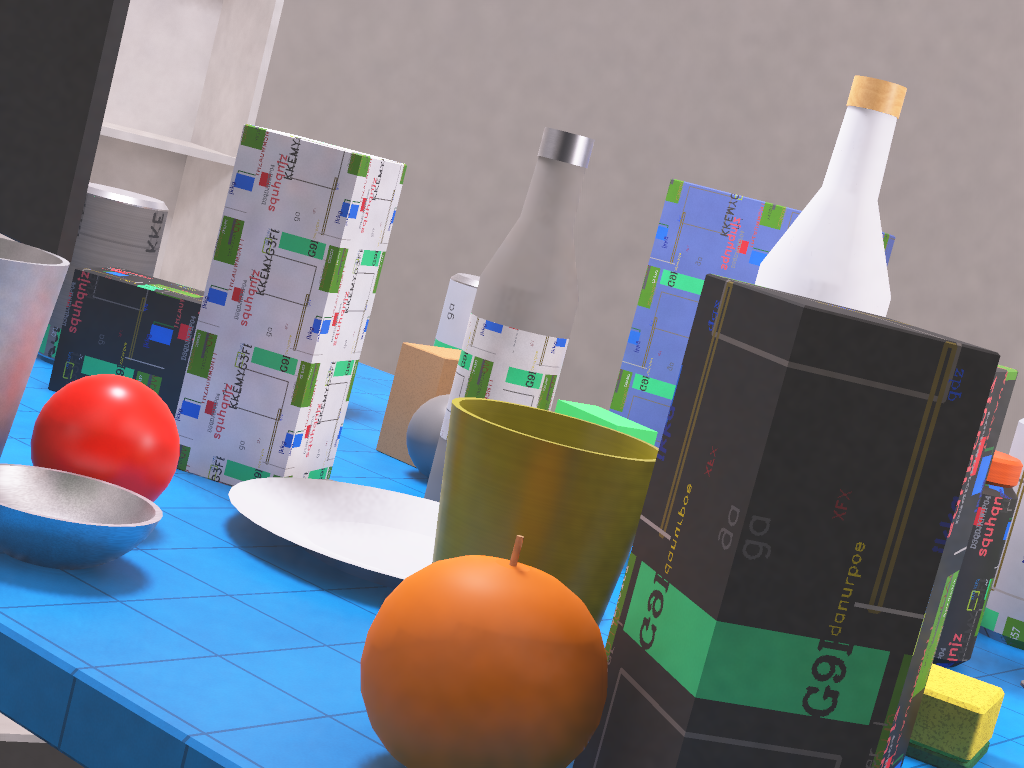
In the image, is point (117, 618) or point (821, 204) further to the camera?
point (821, 204)

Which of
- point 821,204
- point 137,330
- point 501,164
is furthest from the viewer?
point 501,164

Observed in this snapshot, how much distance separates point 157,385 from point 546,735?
0.57 metres

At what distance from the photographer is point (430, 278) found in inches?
161.56

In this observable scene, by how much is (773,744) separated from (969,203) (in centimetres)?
454.0

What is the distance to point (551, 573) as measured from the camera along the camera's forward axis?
66.9 centimetres

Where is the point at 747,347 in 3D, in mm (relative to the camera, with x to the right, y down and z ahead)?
(75, -12, 554)

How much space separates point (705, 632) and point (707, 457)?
0.193 feet

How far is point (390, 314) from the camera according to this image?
4.07 meters

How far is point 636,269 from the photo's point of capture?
172.59 inches

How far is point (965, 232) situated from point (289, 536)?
171.50 inches

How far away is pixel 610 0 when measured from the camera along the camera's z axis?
164.06 inches

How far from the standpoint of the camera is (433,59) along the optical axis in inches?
156.56

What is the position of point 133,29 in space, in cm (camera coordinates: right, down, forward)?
(-56.0, -52.4, 256.1)

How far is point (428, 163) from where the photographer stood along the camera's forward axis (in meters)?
4.03

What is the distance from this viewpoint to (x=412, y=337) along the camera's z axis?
4117 millimetres

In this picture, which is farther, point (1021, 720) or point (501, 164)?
point (501, 164)
